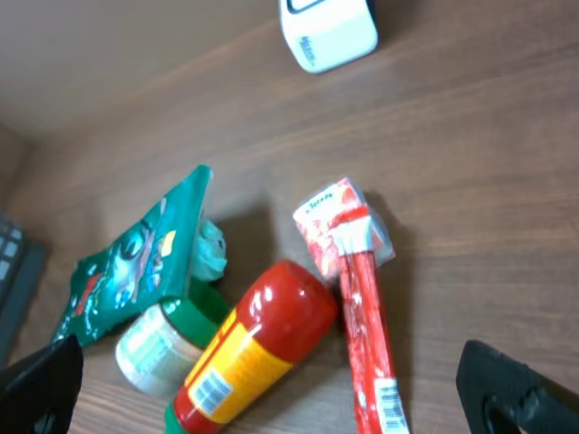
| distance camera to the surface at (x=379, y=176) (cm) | 34 |
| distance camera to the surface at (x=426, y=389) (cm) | 24 |
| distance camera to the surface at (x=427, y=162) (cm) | 32 |
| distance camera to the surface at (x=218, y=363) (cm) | 27 |
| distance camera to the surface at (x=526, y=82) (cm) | 30 |
